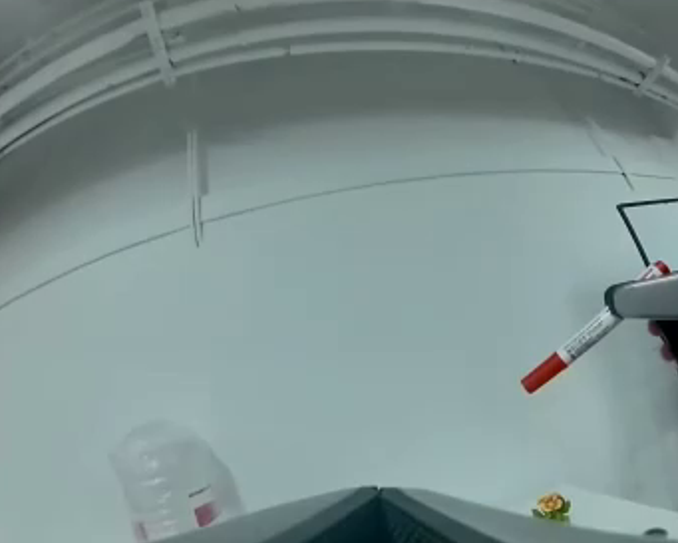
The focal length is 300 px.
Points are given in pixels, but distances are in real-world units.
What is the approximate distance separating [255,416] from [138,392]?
44.5cm

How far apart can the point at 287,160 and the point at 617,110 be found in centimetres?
256.1

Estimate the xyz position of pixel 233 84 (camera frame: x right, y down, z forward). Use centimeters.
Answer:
(-58.9, -105.2, 158.1)

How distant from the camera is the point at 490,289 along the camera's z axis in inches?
42.16

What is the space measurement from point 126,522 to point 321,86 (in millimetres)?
2115

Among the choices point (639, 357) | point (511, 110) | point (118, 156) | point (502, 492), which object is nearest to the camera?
point (502, 492)

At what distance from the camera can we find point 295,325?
101.1cm

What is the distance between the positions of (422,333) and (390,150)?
850 millimetres

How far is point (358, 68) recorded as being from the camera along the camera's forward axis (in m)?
1.641

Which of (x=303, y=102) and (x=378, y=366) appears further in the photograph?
(x=303, y=102)

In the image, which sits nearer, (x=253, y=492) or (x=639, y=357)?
(x=253, y=492)

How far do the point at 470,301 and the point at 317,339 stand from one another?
0.580 m

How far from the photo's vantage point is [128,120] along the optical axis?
1.491 meters

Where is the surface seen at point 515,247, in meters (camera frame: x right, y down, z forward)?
(0.737, -0.125, 1.151)

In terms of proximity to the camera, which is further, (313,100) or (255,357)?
(313,100)

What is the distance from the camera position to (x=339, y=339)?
99.1cm

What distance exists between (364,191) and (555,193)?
96.3cm

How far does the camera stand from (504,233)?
3.862 feet

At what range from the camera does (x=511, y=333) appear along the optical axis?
999mm

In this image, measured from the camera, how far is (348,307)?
1037 mm

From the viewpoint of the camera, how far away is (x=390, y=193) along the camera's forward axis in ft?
4.067

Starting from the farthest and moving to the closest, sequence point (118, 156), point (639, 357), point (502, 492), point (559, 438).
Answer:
1. point (118, 156)
2. point (639, 357)
3. point (559, 438)
4. point (502, 492)

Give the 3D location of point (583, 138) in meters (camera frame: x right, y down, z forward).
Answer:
(1.479, -0.917, 1.513)
